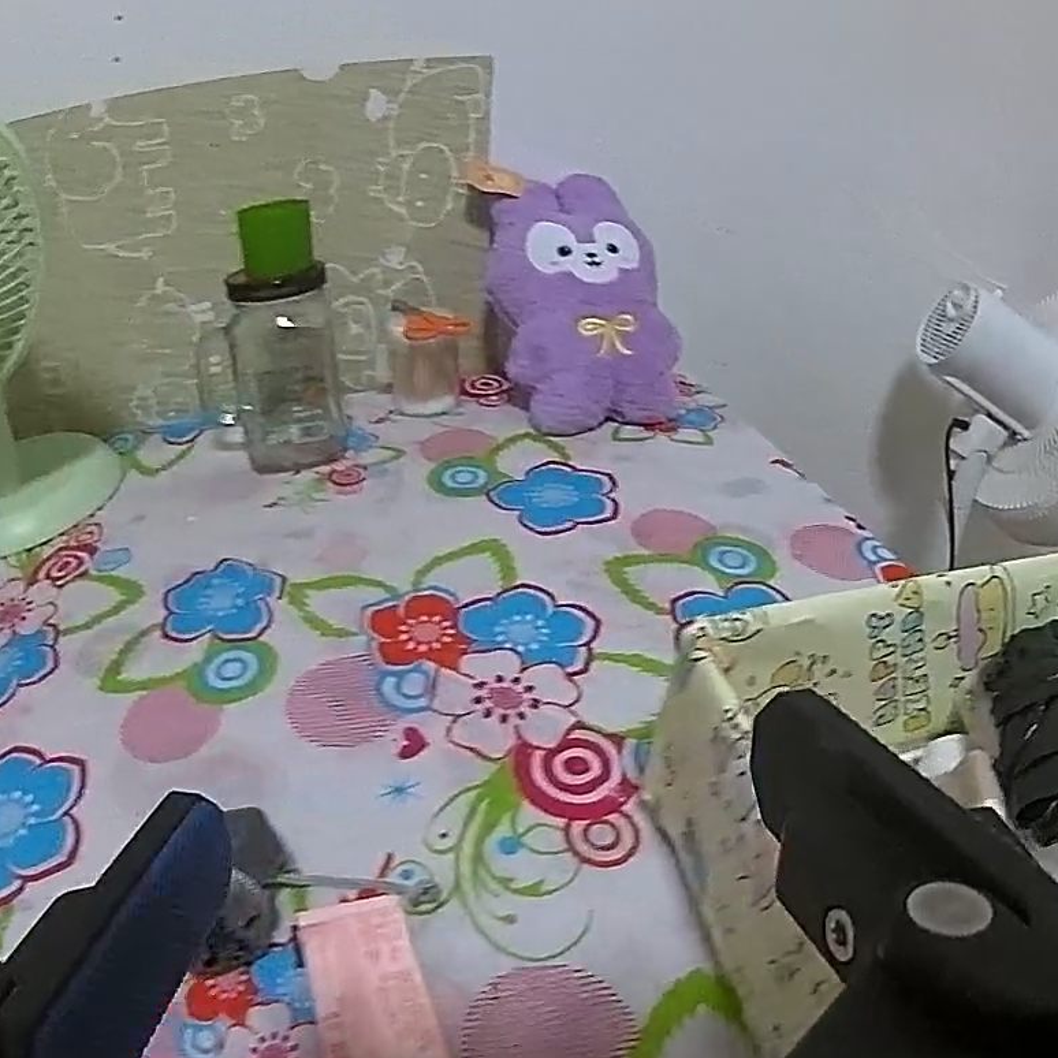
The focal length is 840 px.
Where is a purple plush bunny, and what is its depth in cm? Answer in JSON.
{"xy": [569, 274], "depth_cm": 61.3}
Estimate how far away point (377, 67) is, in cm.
57.8
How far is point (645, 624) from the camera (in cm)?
43.7
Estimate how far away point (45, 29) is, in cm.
46.2
